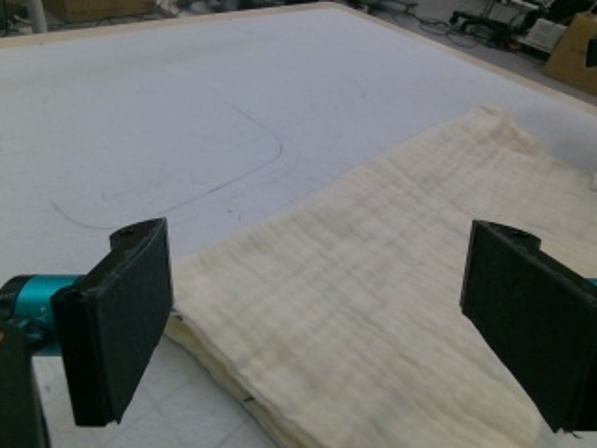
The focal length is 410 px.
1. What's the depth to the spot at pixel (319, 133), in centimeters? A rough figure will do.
29 cm.
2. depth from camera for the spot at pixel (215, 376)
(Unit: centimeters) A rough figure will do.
14 cm.
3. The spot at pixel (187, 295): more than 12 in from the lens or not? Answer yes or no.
No.
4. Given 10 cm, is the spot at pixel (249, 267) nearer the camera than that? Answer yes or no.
No.
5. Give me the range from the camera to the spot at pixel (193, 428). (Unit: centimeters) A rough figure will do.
13 cm.
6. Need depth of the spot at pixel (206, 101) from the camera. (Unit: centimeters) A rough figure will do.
30 cm.
